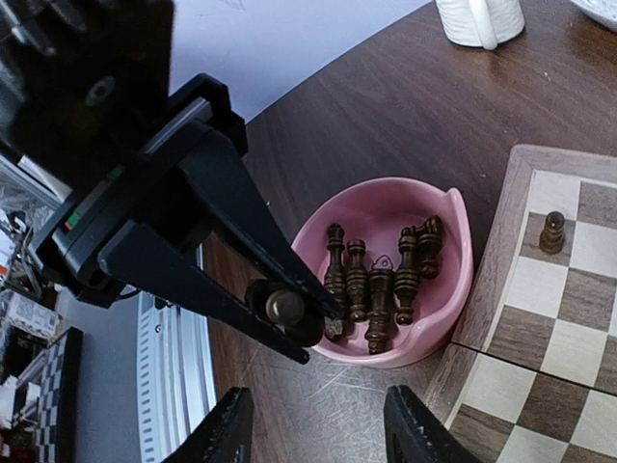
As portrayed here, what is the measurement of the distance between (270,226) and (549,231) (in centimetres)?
13.6

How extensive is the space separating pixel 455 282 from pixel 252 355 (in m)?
0.170

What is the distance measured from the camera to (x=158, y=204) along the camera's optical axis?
10.6 cm

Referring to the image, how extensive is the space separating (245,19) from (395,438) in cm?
51.8

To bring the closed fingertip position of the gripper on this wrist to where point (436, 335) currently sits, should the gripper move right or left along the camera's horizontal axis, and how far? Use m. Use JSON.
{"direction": "right", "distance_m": 0.061}

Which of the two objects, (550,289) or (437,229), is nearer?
(550,289)

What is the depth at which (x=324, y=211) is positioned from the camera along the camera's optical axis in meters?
0.242

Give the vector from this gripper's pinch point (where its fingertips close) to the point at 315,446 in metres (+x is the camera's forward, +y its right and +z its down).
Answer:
(0.095, 0.000, 0.091)

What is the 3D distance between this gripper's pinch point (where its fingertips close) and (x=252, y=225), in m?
0.062

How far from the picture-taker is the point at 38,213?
62.7 cm

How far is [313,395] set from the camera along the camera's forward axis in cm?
20.9

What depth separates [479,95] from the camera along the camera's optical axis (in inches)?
10.42

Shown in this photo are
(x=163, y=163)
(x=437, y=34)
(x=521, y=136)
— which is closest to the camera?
(x=163, y=163)

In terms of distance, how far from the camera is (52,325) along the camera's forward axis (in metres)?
0.519

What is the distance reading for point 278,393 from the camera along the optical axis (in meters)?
0.225

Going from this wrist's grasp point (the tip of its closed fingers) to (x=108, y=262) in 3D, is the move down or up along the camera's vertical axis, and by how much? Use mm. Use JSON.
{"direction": "up", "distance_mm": 44}

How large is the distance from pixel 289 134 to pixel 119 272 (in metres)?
0.340

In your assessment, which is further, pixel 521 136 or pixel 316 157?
pixel 316 157

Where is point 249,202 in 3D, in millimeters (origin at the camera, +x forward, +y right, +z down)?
(108, -21, -9)

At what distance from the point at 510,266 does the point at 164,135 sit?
18.1cm

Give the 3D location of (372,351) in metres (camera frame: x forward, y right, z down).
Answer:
(0.183, 0.035, 0.072)

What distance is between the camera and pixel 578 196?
0.495ft

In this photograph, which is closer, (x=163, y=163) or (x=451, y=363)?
(x=163, y=163)

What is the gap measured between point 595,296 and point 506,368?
61 millimetres

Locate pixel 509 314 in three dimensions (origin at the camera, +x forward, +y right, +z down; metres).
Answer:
(0.147, 0.103, 0.045)

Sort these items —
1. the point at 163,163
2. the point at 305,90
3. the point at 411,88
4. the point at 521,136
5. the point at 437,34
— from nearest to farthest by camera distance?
the point at 163,163 < the point at 521,136 < the point at 411,88 < the point at 437,34 < the point at 305,90

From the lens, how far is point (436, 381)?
151 millimetres
